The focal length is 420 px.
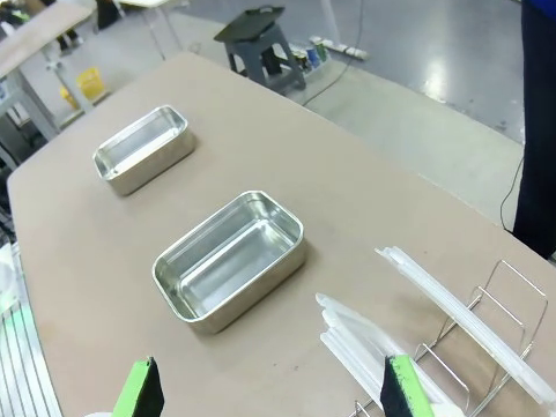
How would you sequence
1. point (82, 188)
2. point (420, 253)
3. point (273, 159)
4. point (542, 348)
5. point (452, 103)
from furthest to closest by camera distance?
point (452, 103)
point (82, 188)
point (273, 159)
point (420, 253)
point (542, 348)

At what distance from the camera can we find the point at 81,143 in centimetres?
106.0

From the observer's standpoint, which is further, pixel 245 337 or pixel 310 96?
pixel 310 96

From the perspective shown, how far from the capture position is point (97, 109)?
1.171 metres

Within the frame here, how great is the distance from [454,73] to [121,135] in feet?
5.900

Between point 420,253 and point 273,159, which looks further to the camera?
point 273,159

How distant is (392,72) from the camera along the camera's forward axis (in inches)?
86.67

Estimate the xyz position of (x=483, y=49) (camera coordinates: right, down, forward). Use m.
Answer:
(1.157, -0.896, 2.056)

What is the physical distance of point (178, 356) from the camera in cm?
51.0

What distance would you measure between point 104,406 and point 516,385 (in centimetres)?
50.3

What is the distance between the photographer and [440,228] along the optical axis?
0.482m

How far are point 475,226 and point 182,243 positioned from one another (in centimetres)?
38.5

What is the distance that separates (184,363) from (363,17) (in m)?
2.791

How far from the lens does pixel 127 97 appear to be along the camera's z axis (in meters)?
1.128

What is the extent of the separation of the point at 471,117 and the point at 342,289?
1.615 m

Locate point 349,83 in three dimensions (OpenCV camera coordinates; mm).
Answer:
(406, -694, 2265)

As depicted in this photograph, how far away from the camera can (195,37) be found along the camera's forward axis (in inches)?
133.91

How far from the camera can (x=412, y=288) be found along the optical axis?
1.473 feet

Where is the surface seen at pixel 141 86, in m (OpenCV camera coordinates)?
(-0.384, -0.359, 1.138)

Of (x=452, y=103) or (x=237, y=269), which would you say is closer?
(x=237, y=269)

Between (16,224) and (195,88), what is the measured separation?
0.579 m

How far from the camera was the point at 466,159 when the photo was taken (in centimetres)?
164.2

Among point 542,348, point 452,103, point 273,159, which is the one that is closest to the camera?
point 542,348
